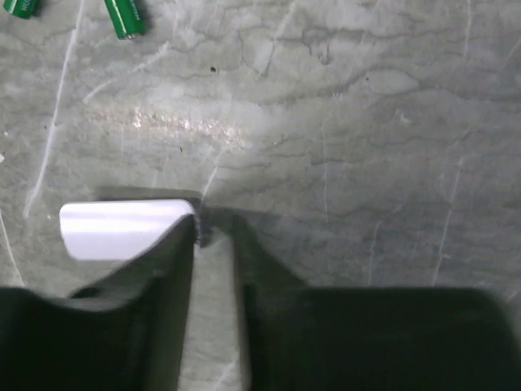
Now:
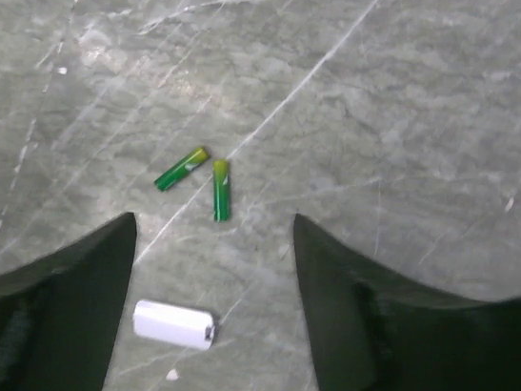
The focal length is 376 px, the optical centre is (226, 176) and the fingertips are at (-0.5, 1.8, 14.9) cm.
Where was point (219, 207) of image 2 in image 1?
[118, 8]
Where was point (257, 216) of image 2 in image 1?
[197, 4]
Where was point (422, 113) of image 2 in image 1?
out of view
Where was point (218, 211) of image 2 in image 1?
[119, 16]
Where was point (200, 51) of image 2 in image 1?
out of view
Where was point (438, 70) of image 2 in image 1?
out of view
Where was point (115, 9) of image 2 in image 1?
out of view
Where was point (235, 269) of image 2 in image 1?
[189, 119]
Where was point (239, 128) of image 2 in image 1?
out of view
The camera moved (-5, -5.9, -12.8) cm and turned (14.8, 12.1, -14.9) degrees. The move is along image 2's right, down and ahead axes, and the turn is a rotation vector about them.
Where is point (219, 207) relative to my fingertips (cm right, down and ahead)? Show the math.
Same point in image 1: (118, 8)
Lens distortion: small
Corrected for the turn = (118, 8) rotated by (-14.8, -12.1, 14.9) degrees = (75, 75)
Disparity in x = 75 - 219 = -144 px
Pixels from centre = 75 - 226 = -151 px
Depth = (focal length * move right - pixels from centre * move ahead) / disparity = (376 * (-5) - (-151) * (-12.8)) / (-144) = (-1880 - 1932.8) / (-144) = -3812.8 / (-144) = 26.5 cm
Right of the camera = (x - centre x) * depth / focal length = (219 - 226) * 26.5 / 376 = -0.5 cm
Down from the camera = (y - centre y) * depth / focal length = (207 - 176) * 26.5 / 376 = 2.2 cm
From the fingertips = (right, down, depth) - fingertips = (-0.5, 2.2, 26.5) - (-0.5, 1.8, 14.9) = (0.0, 0.4, 11.6) cm
Between the fingers? no
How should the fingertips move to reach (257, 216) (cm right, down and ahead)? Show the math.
Same point in image 1: (197, 4)
Lens distortion: small
Corrected for the turn = (197, 4) rotated by (-14.8, -12.1, 14.9) degrees = (152, 96)
Disparity in y = 96 - 216 = -120 px
Pixels from centre = 96 - 176 = -80 px
Depth = (focal length * move down - pixels from centre * move ahead) / disparity = (376 * (-5.9) - (-80) * (-12.8)) / (-120) = (-2218.4 - 1024) / (-120) = -3242.4 / (-120) = 27.0 cm
Right of the camera = (x - centre x) * depth / focal length = (257 - 226) * 27.0 / 376 = 2.2 cm
Down from the camera = (y - centre y) * depth / focal length = (216 - 176) * 27.0 / 376 = 2.9 cm
From the fingertips = (right, down, depth) - fingertips = (2.2, 2.9, 27.0) - (-0.5, 1.8, 14.9) = (2.7, 1.1, 12.1) cm
Between the fingers? no
